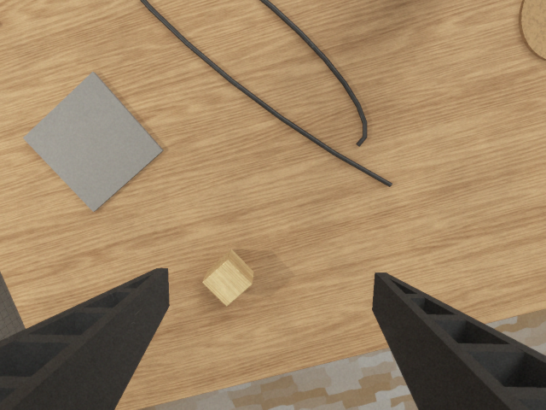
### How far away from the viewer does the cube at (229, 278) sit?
approximately 0.358 metres

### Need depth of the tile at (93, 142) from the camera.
approximately 0.362 metres

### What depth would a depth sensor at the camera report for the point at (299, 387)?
approximately 1.412 metres

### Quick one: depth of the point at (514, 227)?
approximately 0.386 metres

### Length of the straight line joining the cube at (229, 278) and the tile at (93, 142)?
approximately 0.196 metres

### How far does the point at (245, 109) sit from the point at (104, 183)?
approximately 0.166 metres

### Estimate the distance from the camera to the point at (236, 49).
approximately 0.351 metres

